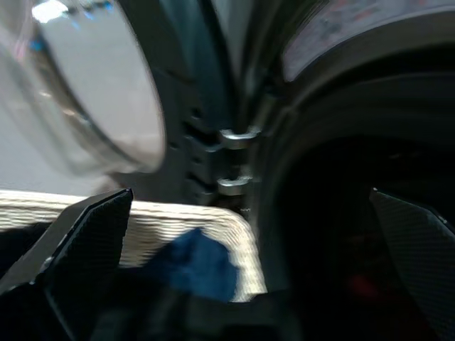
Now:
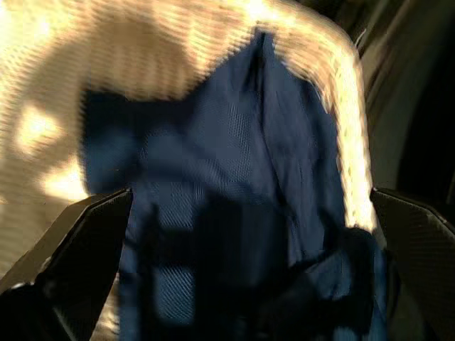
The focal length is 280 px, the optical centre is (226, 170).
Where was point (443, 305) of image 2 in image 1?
on the gripper
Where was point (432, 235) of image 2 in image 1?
on the gripper
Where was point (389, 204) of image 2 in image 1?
on the gripper
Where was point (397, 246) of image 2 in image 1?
on the gripper
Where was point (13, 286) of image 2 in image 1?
on the gripper
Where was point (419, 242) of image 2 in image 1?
on the gripper
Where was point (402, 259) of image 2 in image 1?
on the gripper
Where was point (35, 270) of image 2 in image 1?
on the gripper
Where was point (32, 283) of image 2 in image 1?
on the gripper
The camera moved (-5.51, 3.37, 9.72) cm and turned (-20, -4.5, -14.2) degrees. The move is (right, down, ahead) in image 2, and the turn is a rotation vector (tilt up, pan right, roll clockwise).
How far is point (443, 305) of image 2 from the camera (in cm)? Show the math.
In image 1: it moves with the camera, so can't triangulate
Estimated depth ≈ 7.7 cm
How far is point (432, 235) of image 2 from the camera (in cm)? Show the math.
In image 1: it moves with the camera, so can't triangulate
Estimated depth ≈ 7.8 cm
